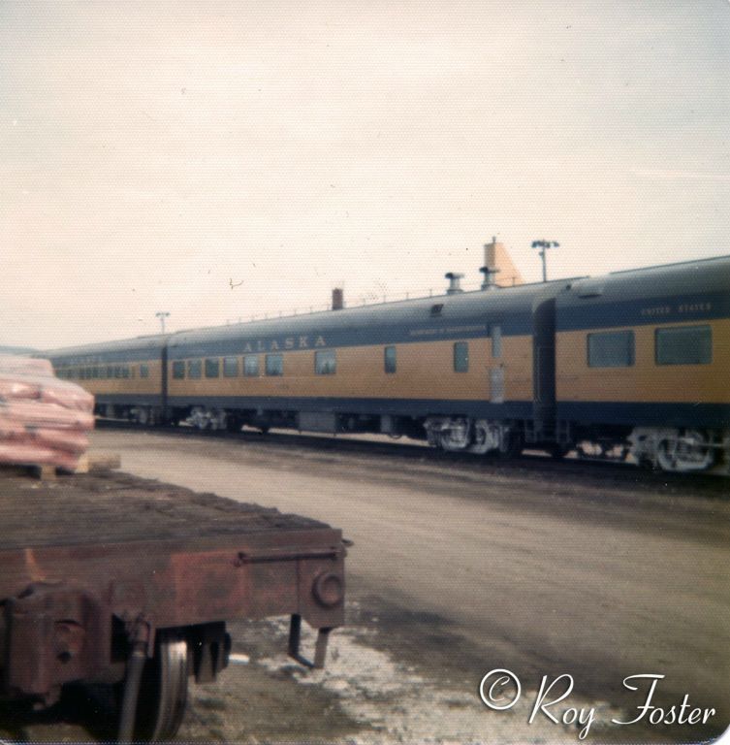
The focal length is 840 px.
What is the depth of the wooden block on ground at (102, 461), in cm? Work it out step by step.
Edges: (88, 462), (121, 462)
Actual size ≈ 23.8 cm
Size in the image = 121 - 88 = 33 px
Depth = focal length * actual size / size in the image = 840 * 23.8 / 33 = 605.8 cm
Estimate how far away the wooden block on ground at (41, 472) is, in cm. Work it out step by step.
Edges: (29, 470), (56, 470)
Actual size ≈ 15.6 cm
Size in the image = 56 - 29 = 27 px
Depth = focal length * actual size / size in the image = 840 * 15.6 / 27 = 485.3 cm
